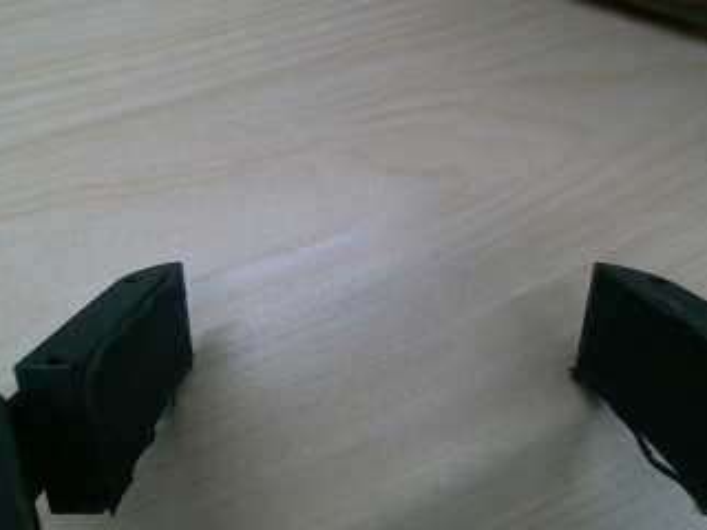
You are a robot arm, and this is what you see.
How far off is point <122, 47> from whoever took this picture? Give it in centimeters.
14.6

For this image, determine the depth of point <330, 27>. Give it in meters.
0.151

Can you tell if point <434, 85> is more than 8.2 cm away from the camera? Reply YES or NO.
YES

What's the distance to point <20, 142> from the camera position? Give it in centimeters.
12.7

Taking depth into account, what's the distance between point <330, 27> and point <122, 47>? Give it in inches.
2.6

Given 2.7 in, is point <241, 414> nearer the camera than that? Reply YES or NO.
NO

